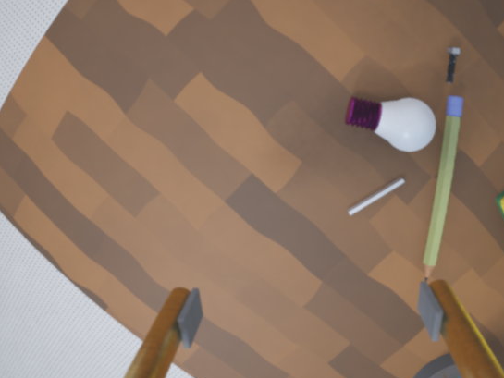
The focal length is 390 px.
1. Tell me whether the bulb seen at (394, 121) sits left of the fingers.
no
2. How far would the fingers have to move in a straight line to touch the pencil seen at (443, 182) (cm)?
13.9
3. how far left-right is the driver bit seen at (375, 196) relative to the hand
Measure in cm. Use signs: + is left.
-4.2
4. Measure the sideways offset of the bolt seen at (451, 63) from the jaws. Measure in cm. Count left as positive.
-8.7
